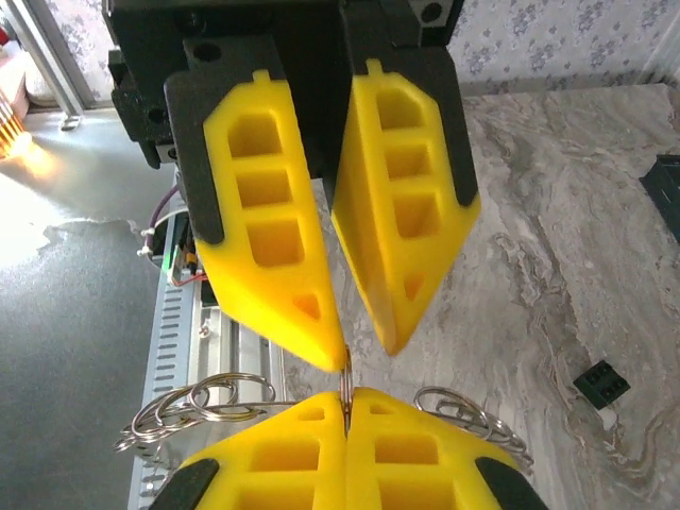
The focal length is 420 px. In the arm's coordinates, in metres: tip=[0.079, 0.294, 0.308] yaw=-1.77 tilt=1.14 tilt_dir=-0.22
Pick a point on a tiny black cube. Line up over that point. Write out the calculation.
Tiny black cube: at (598, 383)
Going straight down, the gripper lands: below the picture
Gap right in the picture ~ 0.242 m
Gap up in the picture ~ 0.118 m
Picture right, in the arm's axes = (cos(yaw), sin(yaw)) = (cos(-1.77), sin(-1.77)) = (-0.198, -0.980)
Picture up, in the arm's axes = (-sin(yaw), cos(yaw)) = (0.980, -0.198)
Move = gap right * picture right + gap up * picture up = 0.242 * (-0.198, -0.980) + 0.118 * (0.980, -0.198) = (0.068, -0.261) m
Target = tip + move = (0.079, 0.294) + (0.068, -0.261) = (0.147, 0.033) m
Distance to move = sqrt(0.068**2 + (-0.261)**2) = 0.270 m
Already lined up (within 0.02 m)? 0.270 >= 0.02, so no
